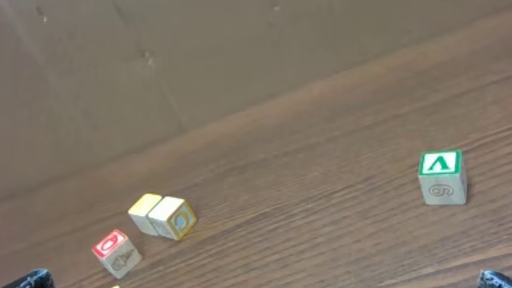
If the picture stays fixed, which way must the frame move to put the red-lettered block located at <114, 250> in the centre, left or right?
=> left
If you stood in front of the camera looking at it, would the red-lettered block located at <114, 250> be on your right?
=> yes
